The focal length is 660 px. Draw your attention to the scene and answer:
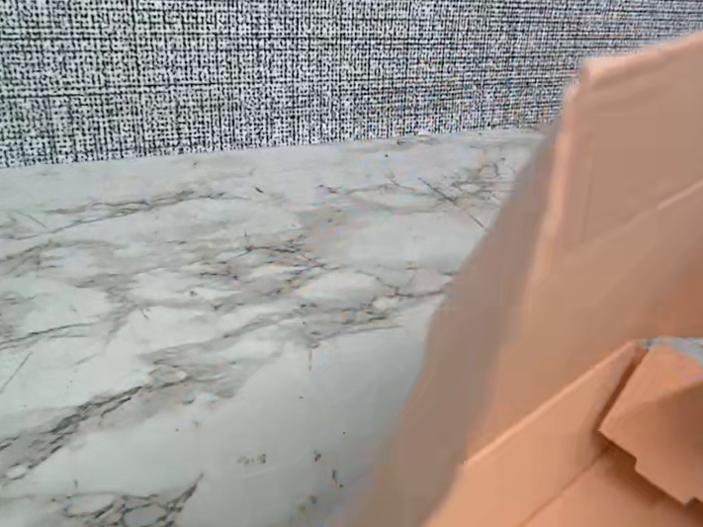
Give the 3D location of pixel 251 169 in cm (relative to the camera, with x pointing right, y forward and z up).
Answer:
(-6.5, 45.6, 5.9)

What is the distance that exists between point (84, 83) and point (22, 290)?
195 millimetres

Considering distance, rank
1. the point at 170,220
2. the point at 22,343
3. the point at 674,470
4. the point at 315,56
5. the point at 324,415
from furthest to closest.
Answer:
the point at 315,56 > the point at 170,220 > the point at 22,343 > the point at 324,415 > the point at 674,470

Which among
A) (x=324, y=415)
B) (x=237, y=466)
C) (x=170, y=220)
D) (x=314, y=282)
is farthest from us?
(x=170, y=220)

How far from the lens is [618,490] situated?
0.747 feet

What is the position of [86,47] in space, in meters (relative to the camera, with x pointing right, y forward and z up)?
(-0.176, 0.460, 0.136)

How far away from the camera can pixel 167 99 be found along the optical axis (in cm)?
49.4

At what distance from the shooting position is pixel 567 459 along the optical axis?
0.708ft

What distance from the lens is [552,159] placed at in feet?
0.254

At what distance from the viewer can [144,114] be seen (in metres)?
0.491

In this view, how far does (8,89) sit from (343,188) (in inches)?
8.97

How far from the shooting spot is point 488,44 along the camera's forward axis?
588mm

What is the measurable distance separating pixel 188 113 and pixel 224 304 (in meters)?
0.223

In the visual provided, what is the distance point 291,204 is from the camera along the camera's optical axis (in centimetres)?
42.0

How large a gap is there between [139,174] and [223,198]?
0.062 metres

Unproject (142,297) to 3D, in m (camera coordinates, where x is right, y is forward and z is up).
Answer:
(-0.097, 0.325, -0.015)

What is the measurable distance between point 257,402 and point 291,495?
47 mm

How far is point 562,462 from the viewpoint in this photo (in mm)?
213

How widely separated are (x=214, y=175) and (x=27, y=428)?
22.3 cm

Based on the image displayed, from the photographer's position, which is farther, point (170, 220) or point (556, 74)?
point (556, 74)

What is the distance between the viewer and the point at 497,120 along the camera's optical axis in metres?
0.621

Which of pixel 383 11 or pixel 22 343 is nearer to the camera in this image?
pixel 22 343
